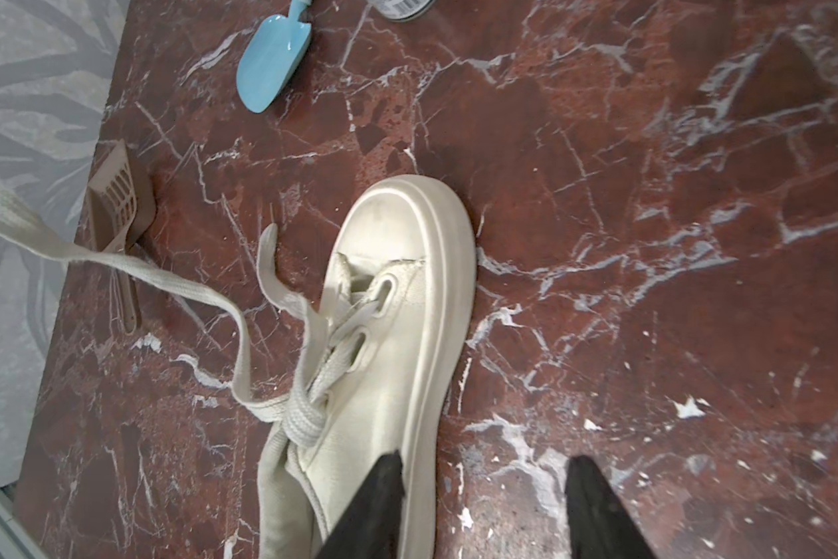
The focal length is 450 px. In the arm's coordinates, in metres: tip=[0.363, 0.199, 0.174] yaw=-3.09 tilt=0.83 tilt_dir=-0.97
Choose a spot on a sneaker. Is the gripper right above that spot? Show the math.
Sneaker: at (402, 300)
Spot straight below the gripper: (628, 384)
Gap right in the picture ≈ -0.109 m
Gap up in the picture ≈ 0.042 m
Picture right, in the arm's axes = (cos(yaw), sin(yaw)) = (cos(-3.09), sin(-3.09)) = (-0.999, -0.052)
Picture up, in the arm's axes = (-sin(yaw), cos(yaw)) = (0.052, -0.999)
Move = gap right · picture right + gap up · picture up = -0.109 · (-0.999, -0.052) + 0.042 · (0.052, -0.999) = (0.111, -0.036) m
New position = tip + move = (0.363, 0.199) + (0.111, -0.036) = (0.474, 0.163) m
Distance to move = √(0.111² + (-0.036)²) = 0.117 m
Lined up (within 0.02 m)? 0.117 ≥ 0.02, so no
